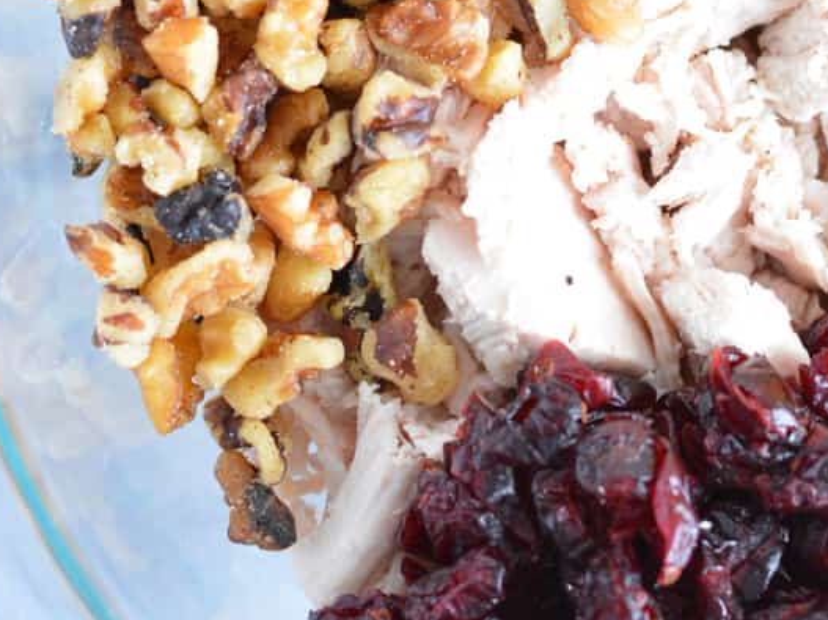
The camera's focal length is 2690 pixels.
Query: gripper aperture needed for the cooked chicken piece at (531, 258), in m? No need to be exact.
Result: 0.02 m
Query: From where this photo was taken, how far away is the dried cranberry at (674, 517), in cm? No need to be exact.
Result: 28 cm
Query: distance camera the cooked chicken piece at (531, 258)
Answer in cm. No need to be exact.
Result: 30 cm
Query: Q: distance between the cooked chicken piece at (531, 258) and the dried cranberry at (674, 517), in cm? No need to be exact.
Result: 3 cm
